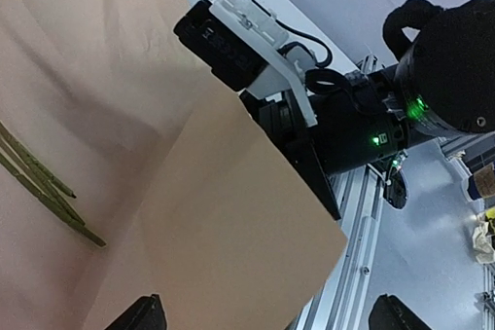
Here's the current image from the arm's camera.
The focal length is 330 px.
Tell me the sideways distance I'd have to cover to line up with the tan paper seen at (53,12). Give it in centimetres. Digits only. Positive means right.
-24.5

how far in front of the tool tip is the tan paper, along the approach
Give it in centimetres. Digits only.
26.7

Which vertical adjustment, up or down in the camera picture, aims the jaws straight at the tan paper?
up

